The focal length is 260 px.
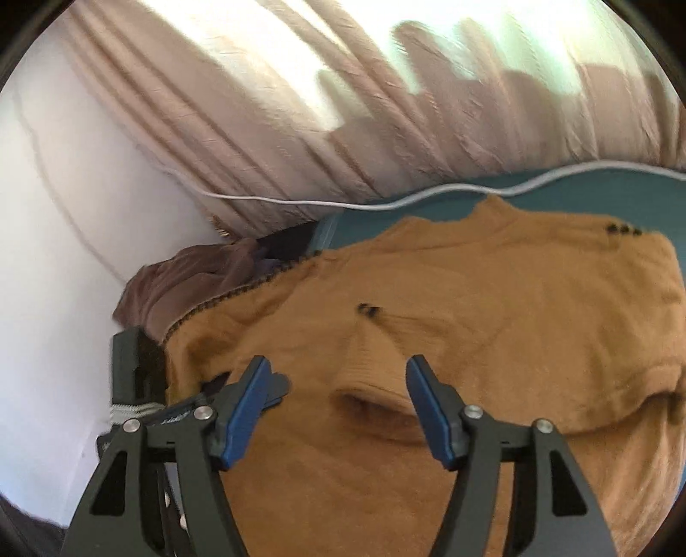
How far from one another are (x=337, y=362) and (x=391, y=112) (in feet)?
1.26

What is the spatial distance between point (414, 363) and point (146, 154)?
34.37 inches

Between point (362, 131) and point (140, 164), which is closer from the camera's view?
point (362, 131)

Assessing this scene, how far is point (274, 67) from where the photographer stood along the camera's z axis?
1.032 feet

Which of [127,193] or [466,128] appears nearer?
[466,128]

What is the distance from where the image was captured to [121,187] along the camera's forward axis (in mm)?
525

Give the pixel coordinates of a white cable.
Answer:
[429, 193]

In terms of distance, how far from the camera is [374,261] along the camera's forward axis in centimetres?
25.6

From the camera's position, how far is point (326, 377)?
0.19 meters

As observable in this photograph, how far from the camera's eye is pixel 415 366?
0.322ft

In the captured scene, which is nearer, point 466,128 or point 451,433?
point 451,433

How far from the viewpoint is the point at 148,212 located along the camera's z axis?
1.976 feet

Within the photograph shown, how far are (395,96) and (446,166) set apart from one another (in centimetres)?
14.2

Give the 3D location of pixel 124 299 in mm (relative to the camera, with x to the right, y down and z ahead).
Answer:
(-557, 25, 534)

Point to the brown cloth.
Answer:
(184, 278)

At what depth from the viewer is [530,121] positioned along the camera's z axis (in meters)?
0.25

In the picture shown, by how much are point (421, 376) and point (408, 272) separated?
139mm

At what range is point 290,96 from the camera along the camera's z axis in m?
0.37

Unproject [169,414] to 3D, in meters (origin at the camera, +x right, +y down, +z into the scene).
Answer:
(-0.101, 0.076, 0.126)
